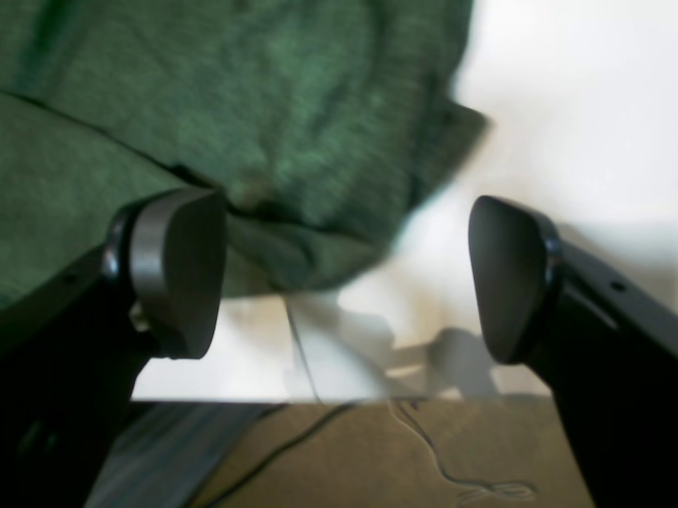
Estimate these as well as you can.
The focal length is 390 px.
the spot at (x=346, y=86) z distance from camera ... 116 mm
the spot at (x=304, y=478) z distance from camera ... 1152 mm
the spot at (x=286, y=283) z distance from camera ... 144 mm
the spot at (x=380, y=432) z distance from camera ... 1003 mm
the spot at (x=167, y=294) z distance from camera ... 72 mm
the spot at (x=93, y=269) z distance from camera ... 70 mm
